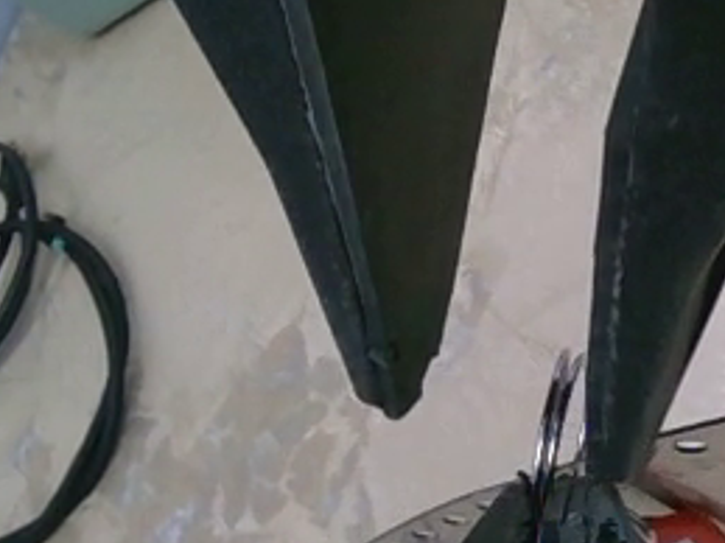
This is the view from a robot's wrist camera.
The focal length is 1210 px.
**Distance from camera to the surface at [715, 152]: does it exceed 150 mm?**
no

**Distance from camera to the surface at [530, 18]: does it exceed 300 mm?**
yes

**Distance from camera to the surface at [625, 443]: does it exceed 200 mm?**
no

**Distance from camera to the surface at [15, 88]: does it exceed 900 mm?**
no

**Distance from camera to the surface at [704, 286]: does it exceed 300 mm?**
no

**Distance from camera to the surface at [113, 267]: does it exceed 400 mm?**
yes

